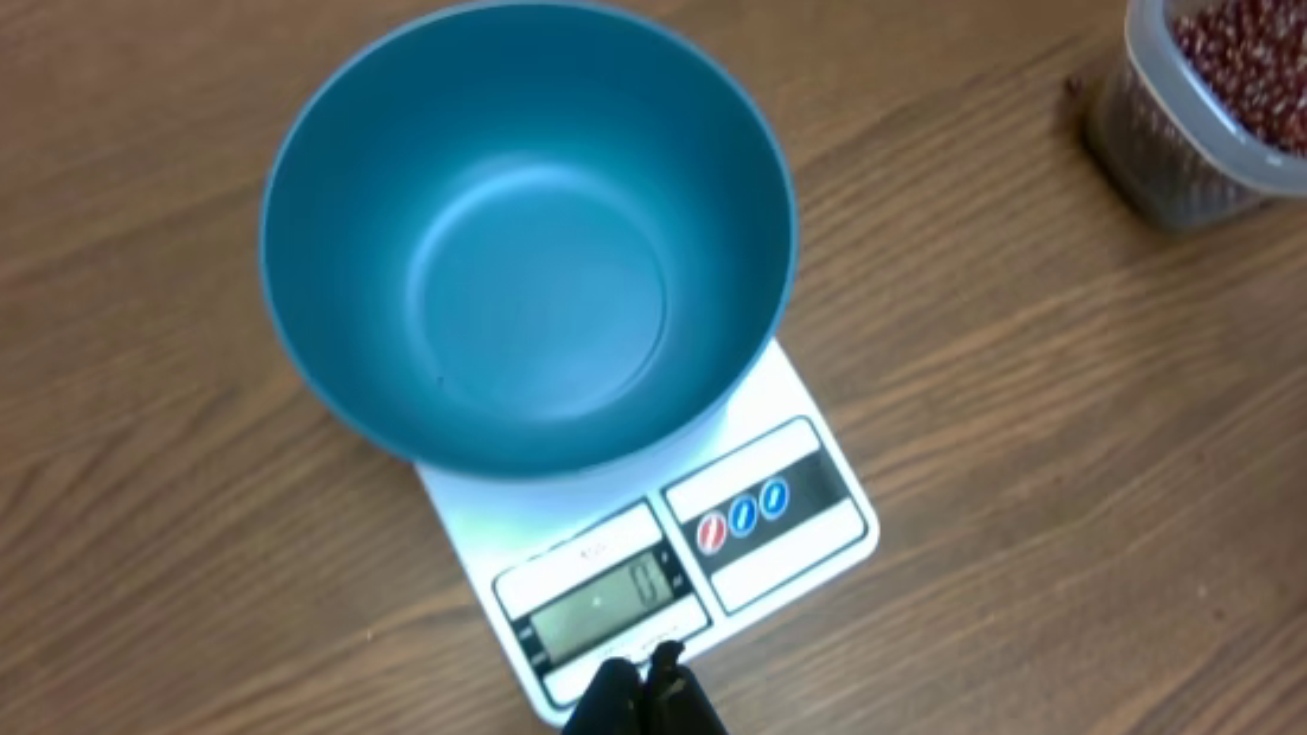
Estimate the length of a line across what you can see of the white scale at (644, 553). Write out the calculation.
Physical span ≈ 15.0 cm
Opposite edges: (481, 601), (826, 426)
Span in the image = √((826 − 481)² + (601 − 426)²) = 387 px
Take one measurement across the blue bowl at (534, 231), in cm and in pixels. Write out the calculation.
Physical span ≈ 16.4 cm
Opposite edges: (262, 239), (795, 239)
Span in the image = 795 − 262 = 533 px
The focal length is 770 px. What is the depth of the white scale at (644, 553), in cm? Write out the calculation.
Depth = focal length × physical span ÷ span in the image = 770 × 15.0 ÷ 387 = 29.8 cm
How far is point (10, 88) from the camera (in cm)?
35.8
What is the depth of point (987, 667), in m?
0.310
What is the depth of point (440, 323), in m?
0.293
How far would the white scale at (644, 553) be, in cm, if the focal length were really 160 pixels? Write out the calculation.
Depth = focal length × physical span ÷ span in the image = 160 × 15.0 ÷ 387 = 6.2 cm
